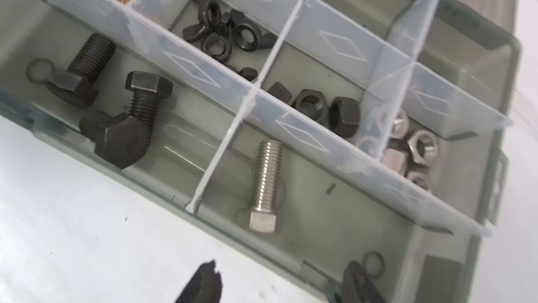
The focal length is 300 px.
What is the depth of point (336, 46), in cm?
19.8
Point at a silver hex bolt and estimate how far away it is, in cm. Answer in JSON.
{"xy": [265, 185], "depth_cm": 18.8}
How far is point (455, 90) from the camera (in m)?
0.18
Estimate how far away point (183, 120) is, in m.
0.20
